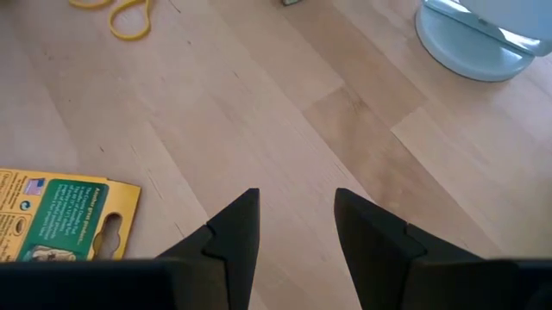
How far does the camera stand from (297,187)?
18.4 cm

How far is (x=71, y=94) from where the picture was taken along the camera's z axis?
0.640ft

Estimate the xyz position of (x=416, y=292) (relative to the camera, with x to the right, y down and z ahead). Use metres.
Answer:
(0.029, 0.029, 0.058)

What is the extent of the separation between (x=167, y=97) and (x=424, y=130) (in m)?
0.19

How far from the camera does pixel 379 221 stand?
0.08 meters

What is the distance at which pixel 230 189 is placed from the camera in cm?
18.0

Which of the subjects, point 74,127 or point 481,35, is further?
point 481,35

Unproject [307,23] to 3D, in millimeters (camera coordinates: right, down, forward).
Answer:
(28, -112, 241)

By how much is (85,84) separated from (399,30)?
0.848 ft

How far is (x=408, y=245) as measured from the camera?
0.06 metres

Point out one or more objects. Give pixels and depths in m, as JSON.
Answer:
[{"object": "yellow card pack", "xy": [64, 214], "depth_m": 0.155}]

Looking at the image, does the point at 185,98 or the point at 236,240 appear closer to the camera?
the point at 236,240

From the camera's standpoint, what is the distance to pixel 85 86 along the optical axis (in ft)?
0.65

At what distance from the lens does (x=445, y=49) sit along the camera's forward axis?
0.760ft

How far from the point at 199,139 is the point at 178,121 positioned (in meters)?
0.02

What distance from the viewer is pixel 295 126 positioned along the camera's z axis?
0.20 metres

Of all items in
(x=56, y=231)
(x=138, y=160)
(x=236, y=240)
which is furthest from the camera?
(x=138, y=160)
